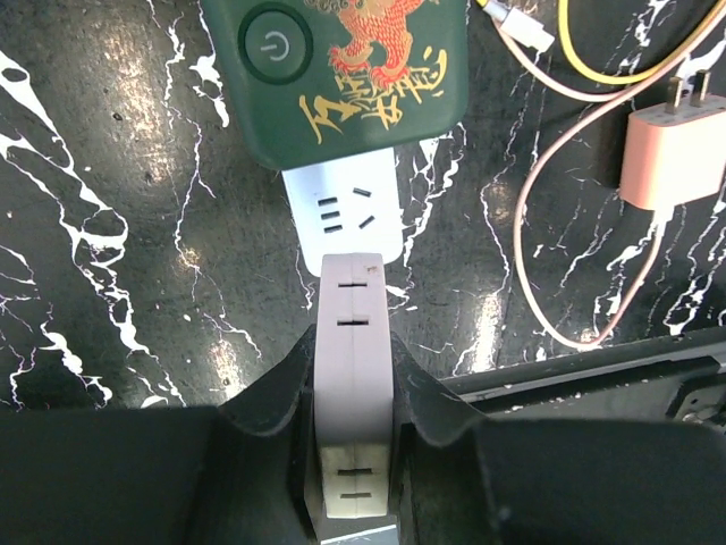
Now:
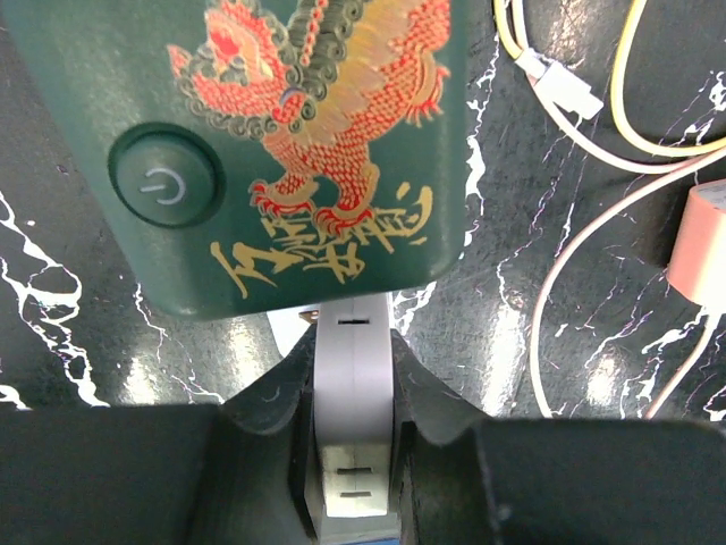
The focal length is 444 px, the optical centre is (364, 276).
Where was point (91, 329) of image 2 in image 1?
[134, 271]
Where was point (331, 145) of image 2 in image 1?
[382, 18]
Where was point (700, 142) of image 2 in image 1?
[633, 73]
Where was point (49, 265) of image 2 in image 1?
[101, 208]
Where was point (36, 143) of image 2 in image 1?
[97, 94]
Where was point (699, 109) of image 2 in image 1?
[628, 46]
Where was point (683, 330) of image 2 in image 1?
[638, 247]
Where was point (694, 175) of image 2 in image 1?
[632, 102]
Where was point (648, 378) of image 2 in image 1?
[614, 295]
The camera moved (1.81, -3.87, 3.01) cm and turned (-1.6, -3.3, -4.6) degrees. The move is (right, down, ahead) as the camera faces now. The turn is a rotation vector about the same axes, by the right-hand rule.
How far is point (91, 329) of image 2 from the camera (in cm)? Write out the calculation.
Same point in image 1: (134, 271)
Lens distortion: small
Corrected for the turn = (134, 271) rotated by (1.6, 3.3, 4.6) degrees = (167, 242)
Shift in y = 242 - 329 = -87 px
Pixels from centre = 242 - 276 = -34 px
Depth = (focal length * move down - pixels from centre * move ahead) / shift = (444 * (-3.87) - (-34) * 3.01) / (-87) = (-1718.28 - (-102.34)) / (-87) = -1615.94 / (-87) = 18.6 cm
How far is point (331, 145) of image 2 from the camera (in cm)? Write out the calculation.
Same point in image 1: (382, 18)
Lens distortion: small
Corrected for the turn = (382, 18) rotated by (1.6, 3.3, 4.6) degrees = (430, 3)
Shift in y = 3 - 145 = -142 px
Pixels from centre = 3 - 276 = -273 px
Depth = (focal length * move down - pixels from centre * move ahead) / shift = (444 * (-3.87) - (-273) * 3.01) / (-142) = (-1718.28 - (-821.73)) / (-142) = -896.55 / (-142) = 6.3 cm
